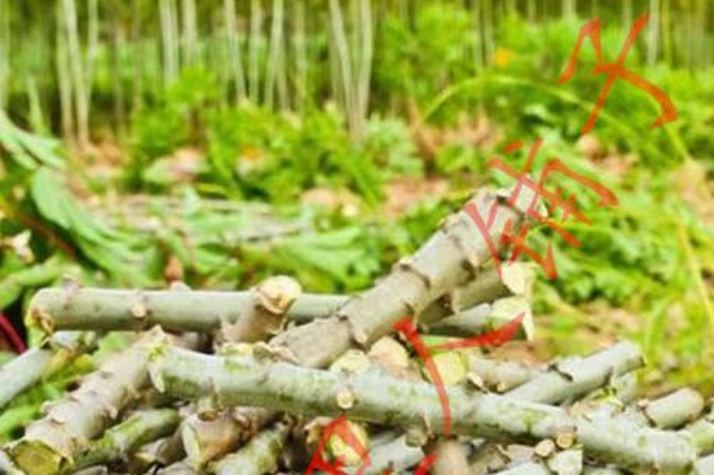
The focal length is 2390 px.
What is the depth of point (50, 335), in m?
1.151
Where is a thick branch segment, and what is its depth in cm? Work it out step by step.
Location: (417, 406)
Opposite edges: (151, 367), (693, 455)
Apparent size = sqrt((693 - 151)**2 + (455 - 367)**2) = 549 px
Actual size ~ 24.0 cm
Depth = focal length * actual size / apparent size = 2390 * 24.0 / 549 = 104.5 cm
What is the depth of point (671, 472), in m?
1.076
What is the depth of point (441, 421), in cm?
105.7
